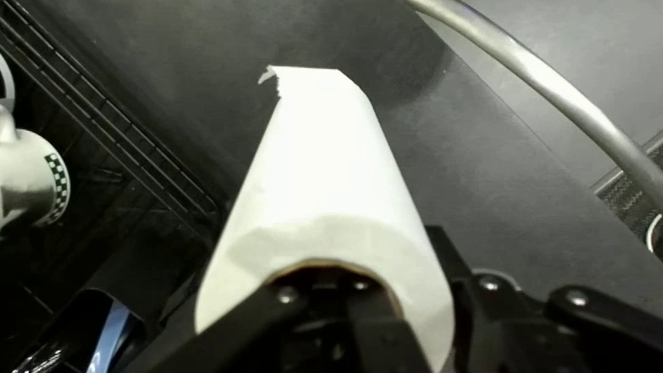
The spot at (155, 215) is how far from the camera?
=> ~42.5 centimetres
How far from the camera would you say the spot at (545, 9) is?
=> ~122.0 centimetres
Is the spot at (549, 2) less than 300 centimetres from the camera? Return a boolean.
=> true
